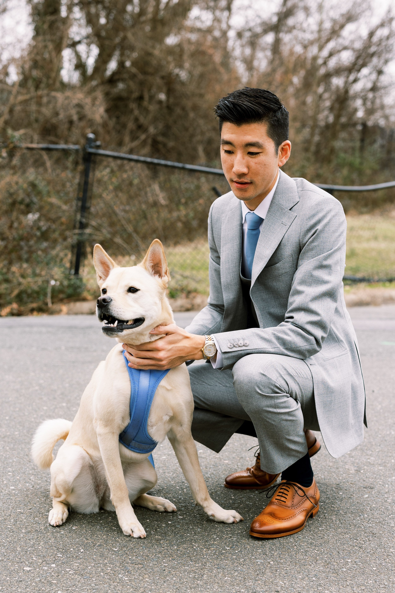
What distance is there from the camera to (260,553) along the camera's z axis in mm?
2111

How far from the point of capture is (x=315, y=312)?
7.54 ft

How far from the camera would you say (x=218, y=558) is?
6.79 ft

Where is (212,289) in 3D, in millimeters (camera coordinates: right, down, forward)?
(78, -38, 2873)

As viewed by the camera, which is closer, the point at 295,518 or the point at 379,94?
the point at 295,518

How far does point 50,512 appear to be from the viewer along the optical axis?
234 centimetres

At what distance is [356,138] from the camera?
61.5ft

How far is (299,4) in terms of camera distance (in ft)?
49.8

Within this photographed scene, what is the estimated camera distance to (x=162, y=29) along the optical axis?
436 inches

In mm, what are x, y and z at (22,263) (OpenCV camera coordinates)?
(-2185, -416, 6770)

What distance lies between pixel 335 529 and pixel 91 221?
5.60 meters

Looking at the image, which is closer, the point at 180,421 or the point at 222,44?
the point at 180,421

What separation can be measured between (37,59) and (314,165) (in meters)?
8.57

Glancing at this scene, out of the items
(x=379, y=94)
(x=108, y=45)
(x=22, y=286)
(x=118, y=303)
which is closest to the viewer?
(x=118, y=303)

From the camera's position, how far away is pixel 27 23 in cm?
972

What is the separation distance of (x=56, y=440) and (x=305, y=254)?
4.73ft

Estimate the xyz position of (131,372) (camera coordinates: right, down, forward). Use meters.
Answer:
(-0.28, 0.32, 2.25)

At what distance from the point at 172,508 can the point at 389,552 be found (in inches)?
36.8

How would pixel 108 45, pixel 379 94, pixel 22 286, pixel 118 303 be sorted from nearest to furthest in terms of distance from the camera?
pixel 118 303 < pixel 22 286 < pixel 108 45 < pixel 379 94

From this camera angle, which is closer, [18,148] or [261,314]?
[261,314]

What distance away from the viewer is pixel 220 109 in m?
2.34

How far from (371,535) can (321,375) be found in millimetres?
690

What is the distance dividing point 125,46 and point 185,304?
268 inches
